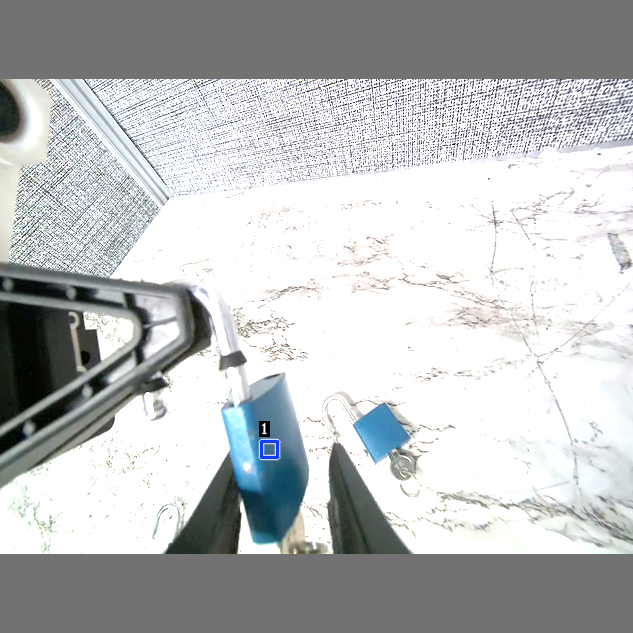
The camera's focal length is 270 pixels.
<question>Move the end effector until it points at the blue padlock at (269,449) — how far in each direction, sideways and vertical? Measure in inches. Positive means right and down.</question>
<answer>-0.2, -0.8</answer>
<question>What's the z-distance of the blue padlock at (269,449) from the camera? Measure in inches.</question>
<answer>2.9</answer>
